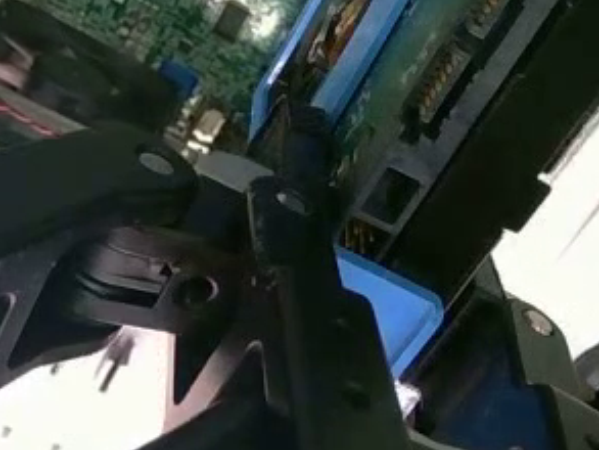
What's the distance from my viewpoint to the point at [354, 203], in centimetres?
12.3 cm
How far from the camera would you say the point at [371, 236] is, in centimetres?
12.7 cm
In terms of distance from the camera, does the point at [25, 277] exceed the point at [428, 424]? Return a boolean.
false
